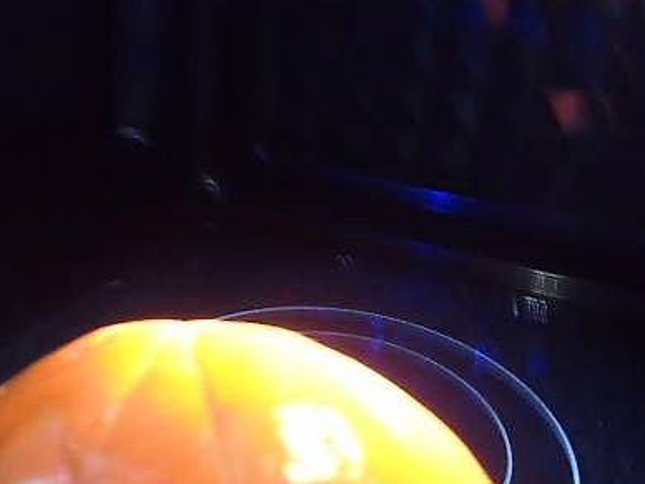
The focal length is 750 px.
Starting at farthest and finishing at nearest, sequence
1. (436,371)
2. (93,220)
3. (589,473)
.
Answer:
(93,220) → (436,371) → (589,473)

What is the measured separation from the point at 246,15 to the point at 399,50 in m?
0.081

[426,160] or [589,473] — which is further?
[426,160]

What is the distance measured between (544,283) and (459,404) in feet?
0.373

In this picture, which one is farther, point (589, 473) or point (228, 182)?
point (228, 182)

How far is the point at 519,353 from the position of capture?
0.328m

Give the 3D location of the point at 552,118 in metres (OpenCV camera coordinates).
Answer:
(0.109, -0.059, 0.370)

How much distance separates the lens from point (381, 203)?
408mm

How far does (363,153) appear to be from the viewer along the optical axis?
1.332 feet

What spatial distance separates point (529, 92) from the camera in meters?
0.369

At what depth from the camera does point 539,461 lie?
0.860ft

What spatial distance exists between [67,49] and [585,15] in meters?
0.234

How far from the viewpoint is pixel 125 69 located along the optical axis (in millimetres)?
381

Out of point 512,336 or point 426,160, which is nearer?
point 512,336

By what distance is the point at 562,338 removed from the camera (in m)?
0.342

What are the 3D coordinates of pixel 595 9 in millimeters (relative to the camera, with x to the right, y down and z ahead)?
(120, -103, 346)

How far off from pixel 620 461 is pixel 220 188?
24.8 cm

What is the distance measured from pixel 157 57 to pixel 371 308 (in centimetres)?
16.9

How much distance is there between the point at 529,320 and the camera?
0.355 m

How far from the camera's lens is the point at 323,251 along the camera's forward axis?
0.398m

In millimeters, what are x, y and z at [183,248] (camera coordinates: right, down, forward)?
(-71, 3, 382)

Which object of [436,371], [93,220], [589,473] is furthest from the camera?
[93,220]

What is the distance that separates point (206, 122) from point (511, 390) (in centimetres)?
21.3
